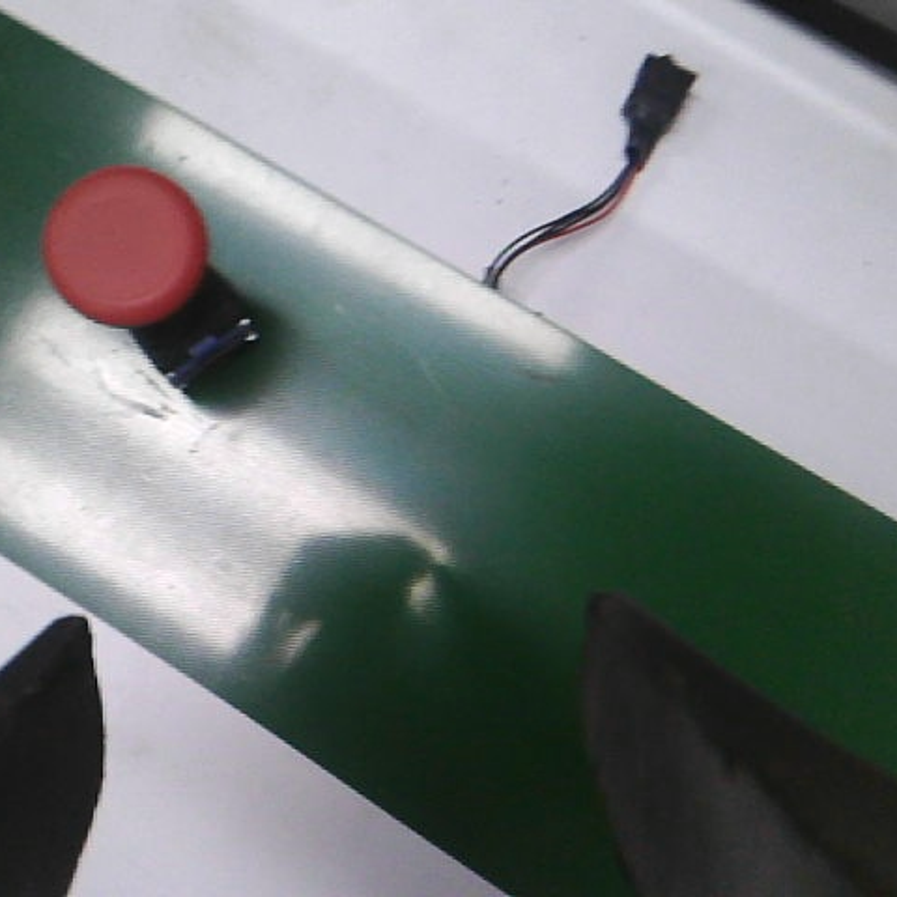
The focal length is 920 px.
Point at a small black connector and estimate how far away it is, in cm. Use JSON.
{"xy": [654, 103], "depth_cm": 34.6}
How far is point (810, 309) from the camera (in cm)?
34.4
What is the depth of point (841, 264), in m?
0.346
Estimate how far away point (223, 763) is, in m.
0.329
